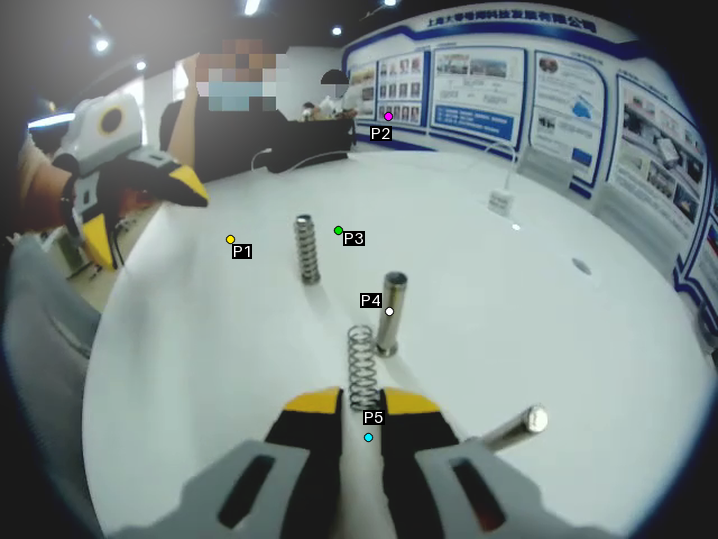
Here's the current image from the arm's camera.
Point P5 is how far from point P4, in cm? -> 6.7 centimeters
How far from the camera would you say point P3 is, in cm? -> 26.4 centimeters
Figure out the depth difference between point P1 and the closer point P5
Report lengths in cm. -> 15.0 centimeters
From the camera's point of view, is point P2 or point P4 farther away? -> Point P2
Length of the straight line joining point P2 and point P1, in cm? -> 346.7 centimeters
